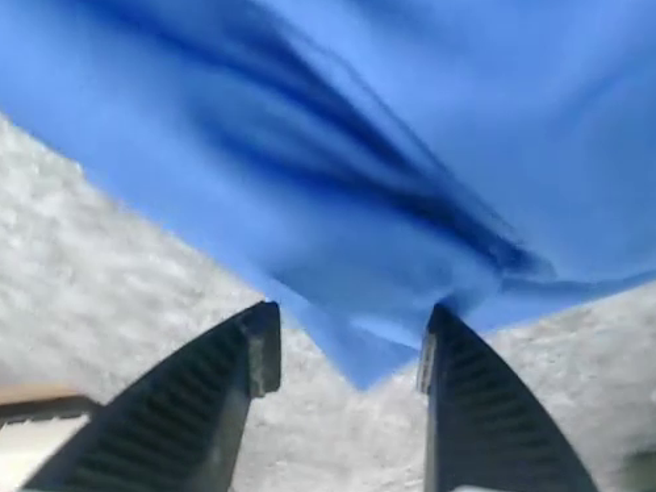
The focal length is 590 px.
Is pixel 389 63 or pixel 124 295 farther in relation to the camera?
pixel 124 295

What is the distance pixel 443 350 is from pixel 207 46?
73 millimetres

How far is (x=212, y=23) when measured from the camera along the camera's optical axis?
0.356 ft

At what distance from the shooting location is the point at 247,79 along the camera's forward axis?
0.114 m

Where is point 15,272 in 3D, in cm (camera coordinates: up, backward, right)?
(-0.8, -17.2, -9.1)

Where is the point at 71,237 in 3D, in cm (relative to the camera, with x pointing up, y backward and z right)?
(0.2, -15.6, -6.7)

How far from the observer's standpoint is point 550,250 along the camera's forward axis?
0.123 m

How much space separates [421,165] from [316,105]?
0.078 ft

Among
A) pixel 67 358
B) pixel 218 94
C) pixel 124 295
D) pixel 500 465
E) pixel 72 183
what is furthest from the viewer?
pixel 67 358

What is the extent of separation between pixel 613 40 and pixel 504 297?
5.8cm

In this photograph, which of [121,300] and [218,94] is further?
[121,300]

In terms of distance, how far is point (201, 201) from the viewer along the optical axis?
125 mm

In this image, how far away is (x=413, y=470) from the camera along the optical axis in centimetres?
21.0

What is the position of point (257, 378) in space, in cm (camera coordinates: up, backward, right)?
(-2.7, -12.1, -1.4)

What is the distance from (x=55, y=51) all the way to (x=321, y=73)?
0.163 ft

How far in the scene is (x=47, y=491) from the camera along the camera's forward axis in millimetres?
79

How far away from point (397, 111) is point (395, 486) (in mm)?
157

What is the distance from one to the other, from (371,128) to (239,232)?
0.035m

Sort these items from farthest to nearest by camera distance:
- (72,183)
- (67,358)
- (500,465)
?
(67,358) → (72,183) → (500,465)

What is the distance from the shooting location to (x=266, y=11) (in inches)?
4.14

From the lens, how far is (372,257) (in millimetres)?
124

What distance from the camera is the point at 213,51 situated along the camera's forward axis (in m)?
0.112

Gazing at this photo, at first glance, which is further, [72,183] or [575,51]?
[72,183]
